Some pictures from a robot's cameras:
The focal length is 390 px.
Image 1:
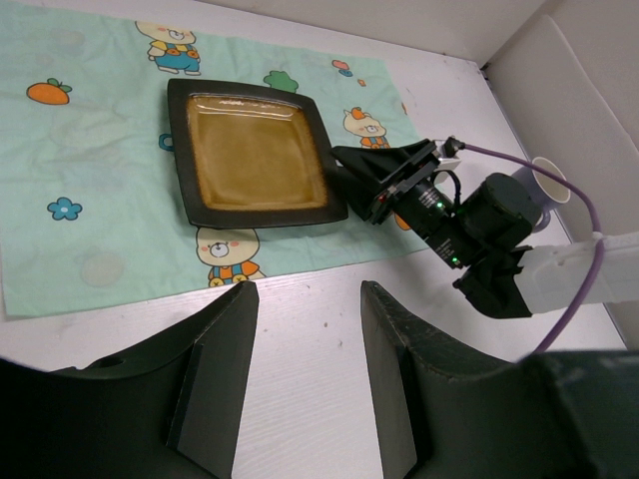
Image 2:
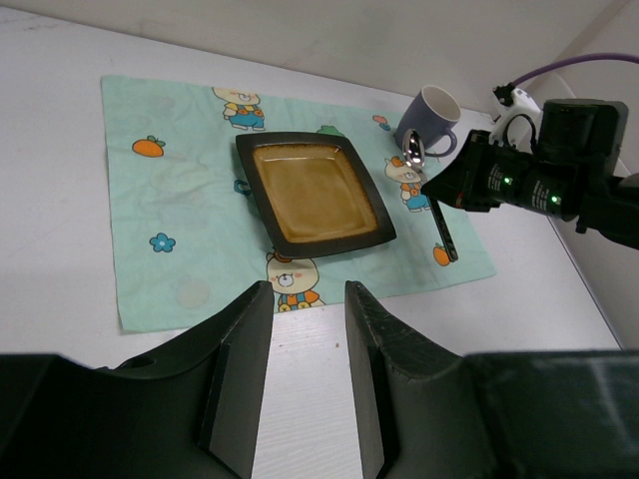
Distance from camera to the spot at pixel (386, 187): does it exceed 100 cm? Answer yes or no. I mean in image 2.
no
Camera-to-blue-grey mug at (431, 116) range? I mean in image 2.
about 63 cm
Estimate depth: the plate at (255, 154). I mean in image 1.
about 47 cm
